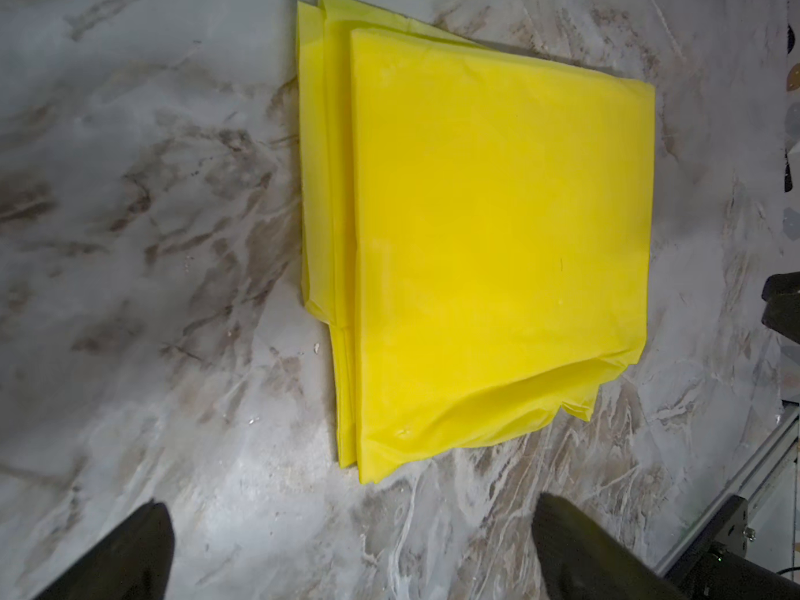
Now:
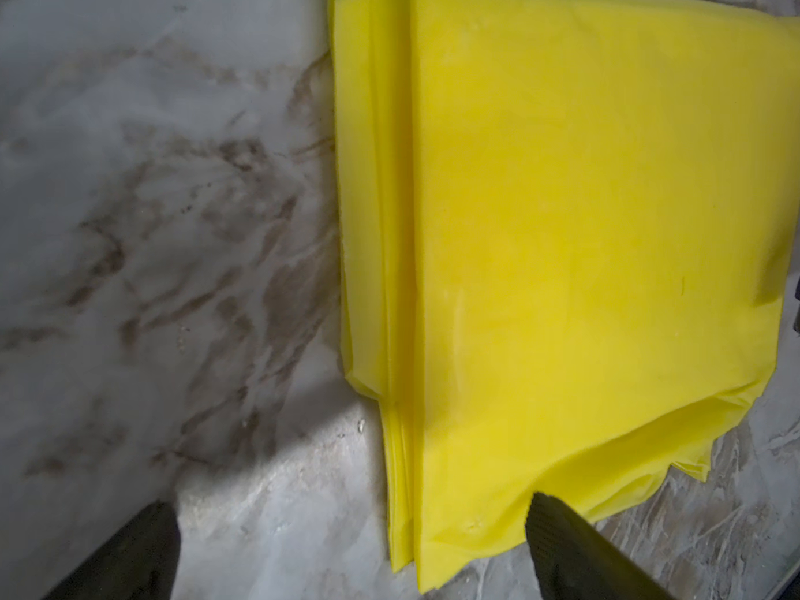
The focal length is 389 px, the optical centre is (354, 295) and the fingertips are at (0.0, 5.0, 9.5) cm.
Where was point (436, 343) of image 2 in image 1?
[370, 281]
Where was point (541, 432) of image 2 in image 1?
[452, 362]
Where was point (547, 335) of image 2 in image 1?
[453, 286]
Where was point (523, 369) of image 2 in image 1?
[436, 310]
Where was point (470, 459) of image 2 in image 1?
[397, 375]
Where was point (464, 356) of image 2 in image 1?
[391, 291]
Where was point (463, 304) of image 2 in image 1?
[389, 253]
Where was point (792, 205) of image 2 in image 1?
[645, 217]
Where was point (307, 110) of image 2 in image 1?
[280, 114]
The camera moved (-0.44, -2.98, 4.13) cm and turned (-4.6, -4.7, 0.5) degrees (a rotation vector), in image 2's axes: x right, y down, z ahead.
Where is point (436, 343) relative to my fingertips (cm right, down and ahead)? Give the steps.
Match in image 1: (370, 281)
Lens distortion: small
With the camera's turn undone = (370, 281) rotated by (4.6, 4.7, -0.5) degrees = (402, 249)
Parallax in y = 249 − 343 = -94 px
Pixels from centre = 249 − 295 = -46 px
Depth = (focal length × move down − pixels from centre × move ahead) / parallax = (389 × (-2.98) − (-46) × 4.13) / (-94) = (-1159.22 − (-189.98)) / (-94) = -969.24 / (-94) = 10.3 cm
Right of the camera = (x − centre x) × depth / focal length = (436 − 354) × 10.3 / 389 = 2.2 cm
Down from the camera = (y − centre y) × depth / focal length = (343 − 295) × 10.3 / 389 = 1.3 cm
Offset = (right, down, depth) − fingertips = (2.2, 1.3, 10.3) − (0.0, 5.0, 9.5) = (2.2, -3.7, 0.8) cm
If I closed now, would that point be between the fingertips? no
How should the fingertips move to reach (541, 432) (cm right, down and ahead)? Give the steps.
Match in image 1: (452, 362)
Lens distortion: small
With the camera's turn undone = (452, 362) rotated by (4.6, 4.7, -0.5) degrees = (486, 330)
Parallax in y = 330 − 432 = -102 px
Pixels from centre = 330 − 295 = 35 px
Depth = (focal length × move down − pixels from centre × move ahead) / parallax = (389 × (-2.98) − 35 × 4.13) / (-102) = (-1159.22 − 144.55) / (-102) = -1303.77 / (-102) = 12.8 cm
Right of the camera ≈ 6.1 cm
Down from the camera ≈ 4.2 cm
Offset = (right, down, depth) − fingertips = (6.1, 4.2, 12.8) − (0.0, 5.0, 9.5) = (6.1, -0.8, 3.3) cm
If I closed now, would that point be between the fingertips? no
